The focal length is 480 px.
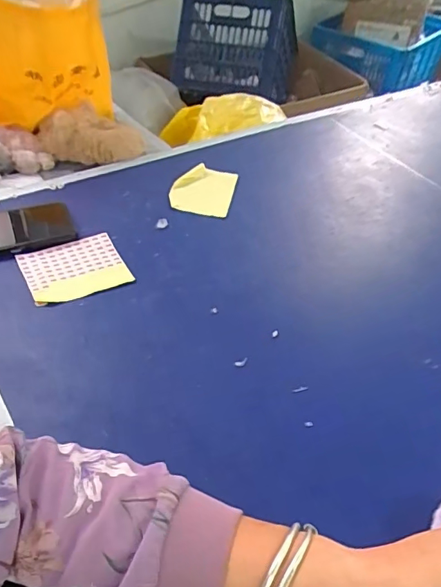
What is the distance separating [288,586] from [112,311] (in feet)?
1.210

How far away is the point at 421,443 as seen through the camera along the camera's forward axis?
478 mm

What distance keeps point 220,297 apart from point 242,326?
0.164 ft

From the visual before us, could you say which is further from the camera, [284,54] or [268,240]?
[284,54]

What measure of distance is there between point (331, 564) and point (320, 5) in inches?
80.20

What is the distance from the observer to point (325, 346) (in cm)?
54.6

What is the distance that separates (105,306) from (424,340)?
14.62 inches

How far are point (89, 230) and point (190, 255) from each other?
145mm

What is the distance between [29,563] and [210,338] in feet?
1.007

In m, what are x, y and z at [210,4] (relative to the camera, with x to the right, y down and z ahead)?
(-0.032, -0.803, 1.439)

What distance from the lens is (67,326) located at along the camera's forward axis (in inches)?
20.93

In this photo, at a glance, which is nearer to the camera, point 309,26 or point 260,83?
point 260,83

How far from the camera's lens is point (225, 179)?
2.525ft

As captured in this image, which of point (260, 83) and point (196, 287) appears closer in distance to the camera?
point (196, 287)

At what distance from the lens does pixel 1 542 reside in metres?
0.267

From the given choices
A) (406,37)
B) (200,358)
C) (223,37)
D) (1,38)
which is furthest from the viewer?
(406,37)

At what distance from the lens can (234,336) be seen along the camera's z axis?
0.545m

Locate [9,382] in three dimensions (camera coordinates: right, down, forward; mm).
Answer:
(-212, 90, 470)

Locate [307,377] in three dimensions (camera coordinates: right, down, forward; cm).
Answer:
(9.3, 9.1, 51.3)

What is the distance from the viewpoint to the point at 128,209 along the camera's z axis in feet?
2.284

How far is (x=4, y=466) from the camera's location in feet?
0.905

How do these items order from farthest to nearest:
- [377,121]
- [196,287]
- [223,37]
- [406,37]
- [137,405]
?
[406,37], [223,37], [377,121], [196,287], [137,405]

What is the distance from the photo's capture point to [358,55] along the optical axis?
1.960m
